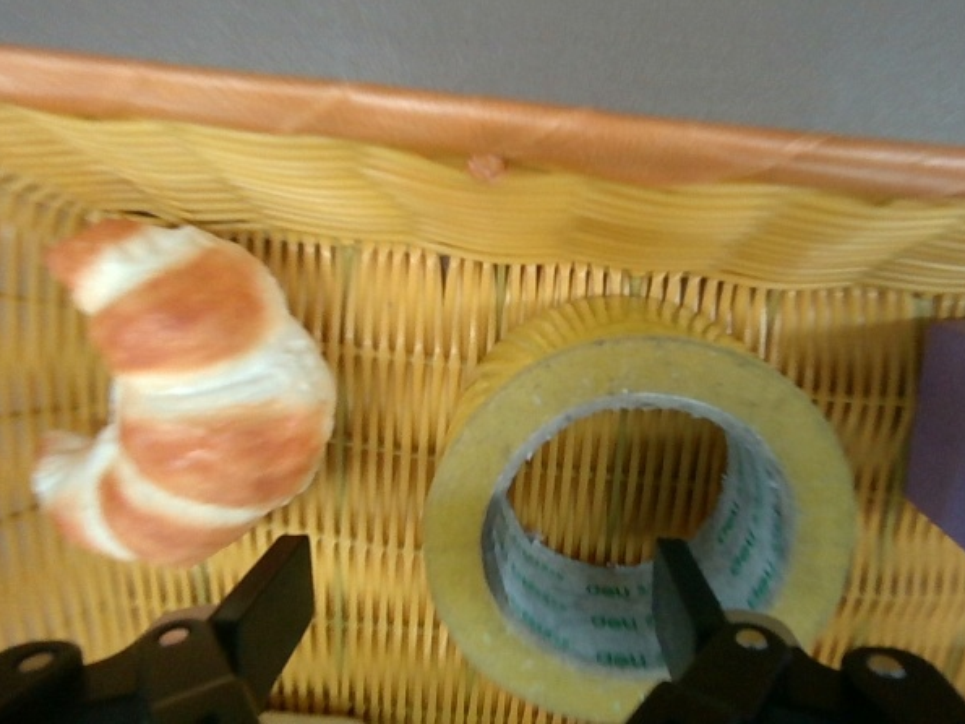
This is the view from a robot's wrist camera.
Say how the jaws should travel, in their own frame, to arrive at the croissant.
Left: 0.07 m / up: 0.05 m / back: 0.01 m
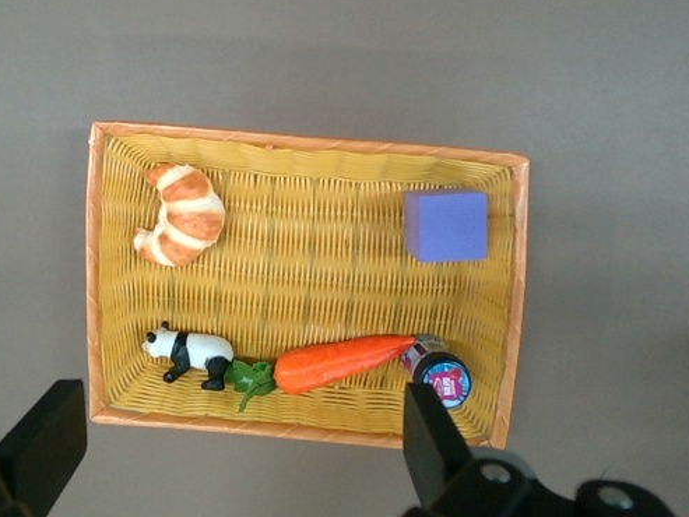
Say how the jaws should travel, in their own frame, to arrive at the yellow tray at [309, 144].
Right: 0.04 m / up: 0.09 m / forward: 0.33 m
